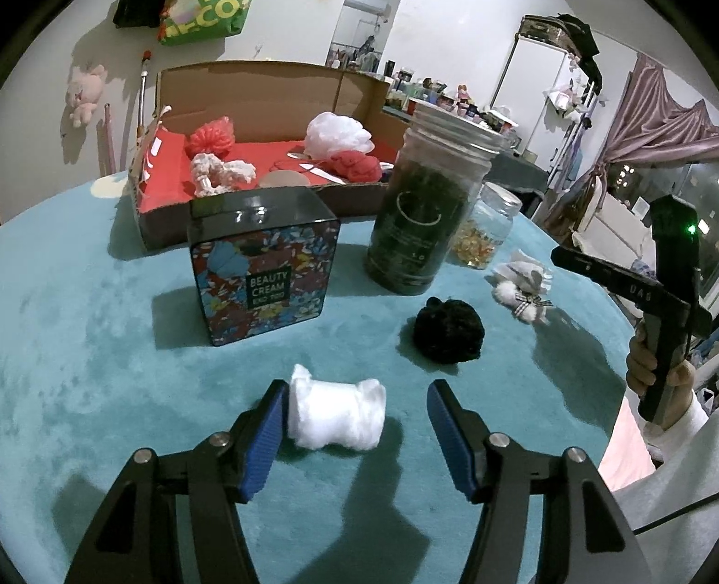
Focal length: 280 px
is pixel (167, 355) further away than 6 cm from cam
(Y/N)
Y.

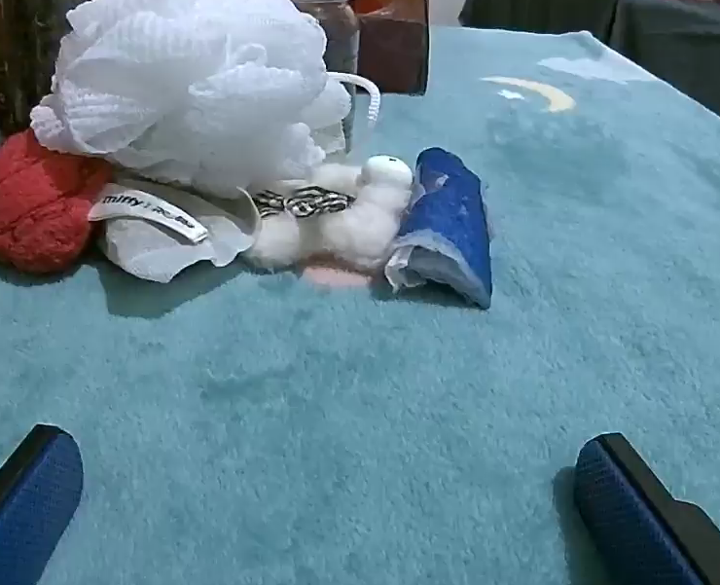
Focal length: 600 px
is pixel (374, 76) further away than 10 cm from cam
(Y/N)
Y.

